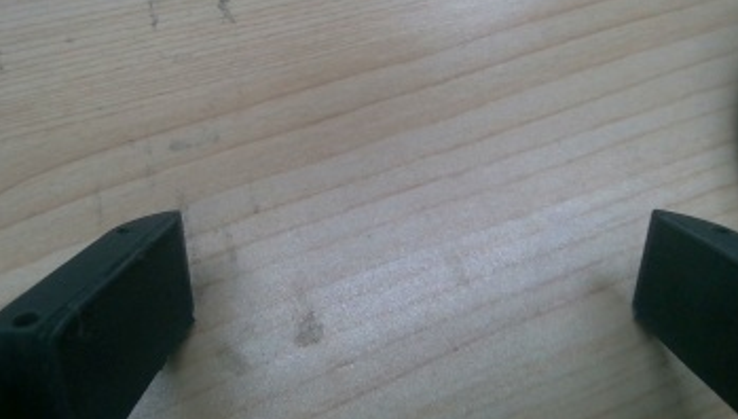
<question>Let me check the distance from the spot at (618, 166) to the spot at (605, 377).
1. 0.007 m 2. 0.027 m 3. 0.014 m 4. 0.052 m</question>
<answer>4.</answer>
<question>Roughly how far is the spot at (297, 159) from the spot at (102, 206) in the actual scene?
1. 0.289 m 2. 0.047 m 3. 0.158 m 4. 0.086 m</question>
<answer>2.</answer>
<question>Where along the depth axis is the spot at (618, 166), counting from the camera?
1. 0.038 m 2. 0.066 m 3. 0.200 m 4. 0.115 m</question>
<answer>4.</answer>
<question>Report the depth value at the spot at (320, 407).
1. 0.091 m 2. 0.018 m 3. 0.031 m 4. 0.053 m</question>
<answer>1.</answer>
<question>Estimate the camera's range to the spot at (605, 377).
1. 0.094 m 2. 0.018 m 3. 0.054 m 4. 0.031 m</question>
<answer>1.</answer>
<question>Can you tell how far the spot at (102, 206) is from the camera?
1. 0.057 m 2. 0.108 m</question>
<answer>2.</answer>
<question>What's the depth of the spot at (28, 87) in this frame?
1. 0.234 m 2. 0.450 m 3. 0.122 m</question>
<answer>3.</answer>
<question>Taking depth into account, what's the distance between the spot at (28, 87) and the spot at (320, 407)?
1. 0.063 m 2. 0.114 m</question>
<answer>2.</answer>
